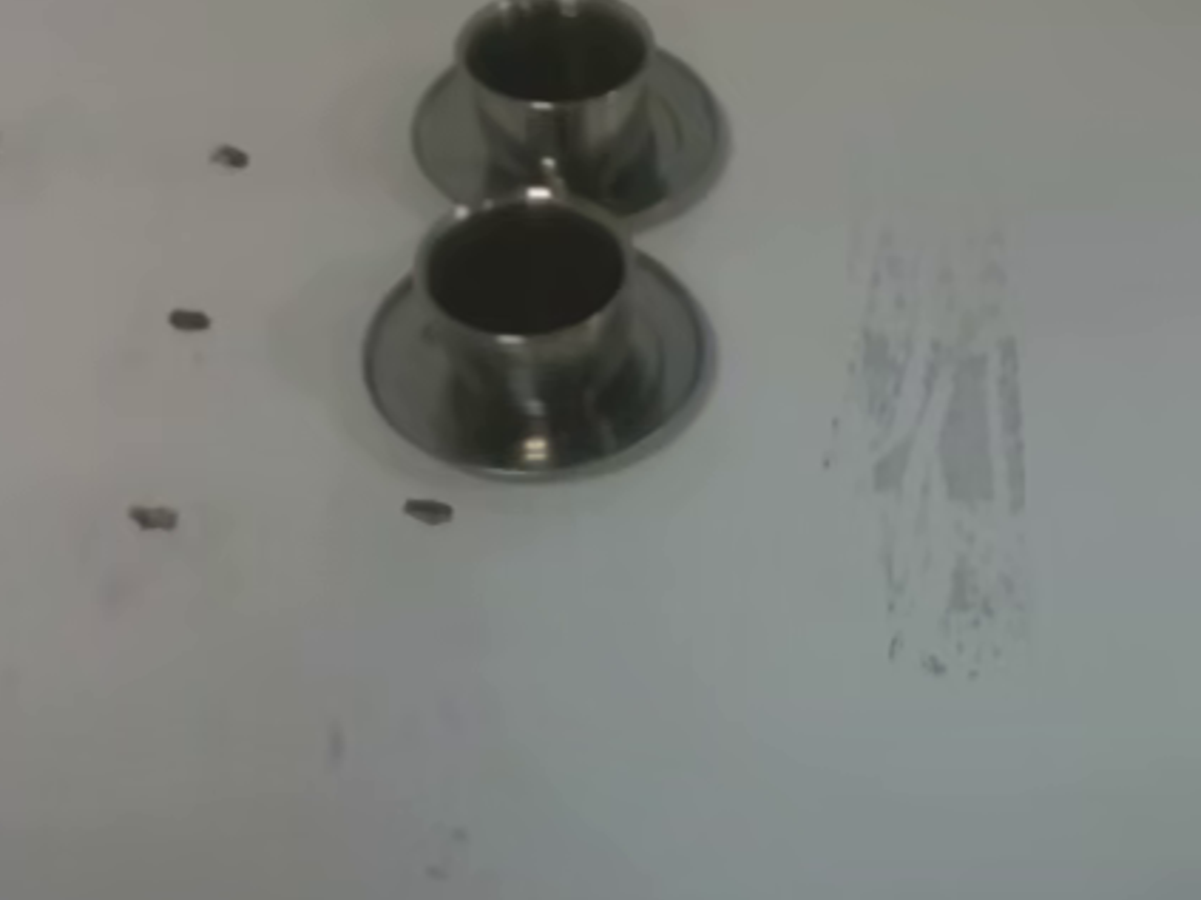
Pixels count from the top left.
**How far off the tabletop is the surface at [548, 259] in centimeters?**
2.9 cm

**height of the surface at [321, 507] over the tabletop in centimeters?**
0.0 cm

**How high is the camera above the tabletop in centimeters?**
35.5 cm

